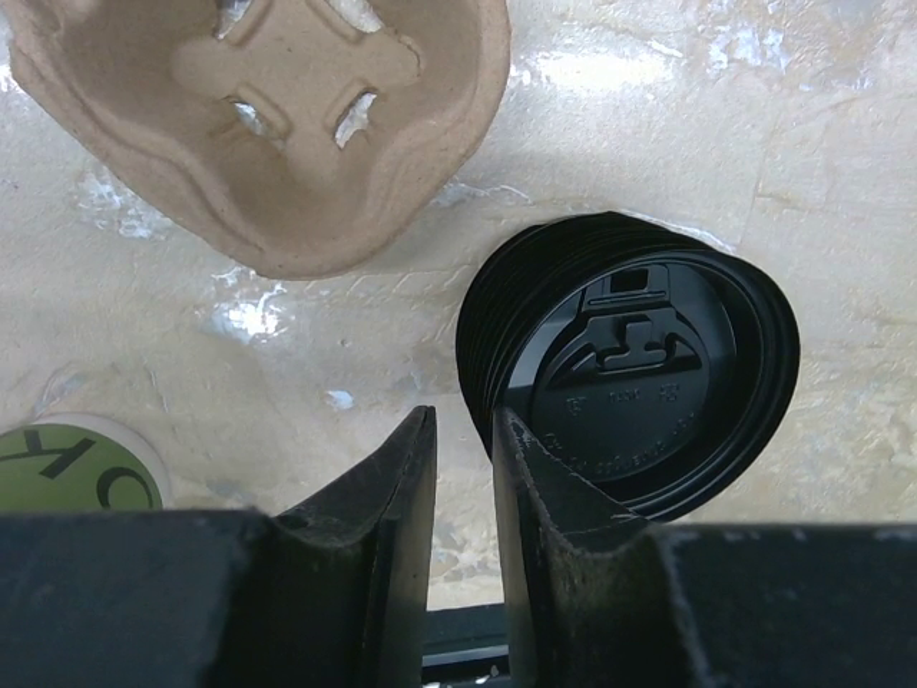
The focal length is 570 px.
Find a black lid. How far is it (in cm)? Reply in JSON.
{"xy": [638, 344], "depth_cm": 15.9}
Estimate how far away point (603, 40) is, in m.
0.185
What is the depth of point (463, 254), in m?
0.203
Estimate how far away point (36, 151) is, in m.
0.177
